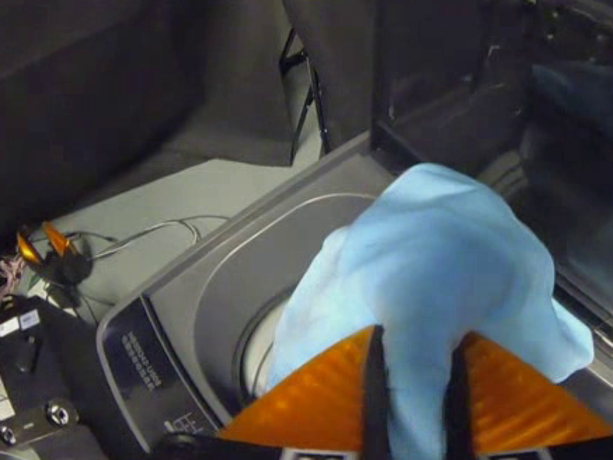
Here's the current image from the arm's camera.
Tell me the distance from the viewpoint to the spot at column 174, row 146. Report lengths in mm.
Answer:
roughly 1125 mm
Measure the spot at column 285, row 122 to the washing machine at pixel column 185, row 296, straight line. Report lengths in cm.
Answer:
roughly 86.3 cm
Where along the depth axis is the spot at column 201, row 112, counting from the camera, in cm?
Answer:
roughly 107.0 cm
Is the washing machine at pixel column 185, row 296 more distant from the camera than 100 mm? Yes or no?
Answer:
yes
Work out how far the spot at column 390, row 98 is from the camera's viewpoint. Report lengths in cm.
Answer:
roughly 27.7 cm
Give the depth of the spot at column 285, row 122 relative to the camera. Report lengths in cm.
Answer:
roughly 108.9 cm
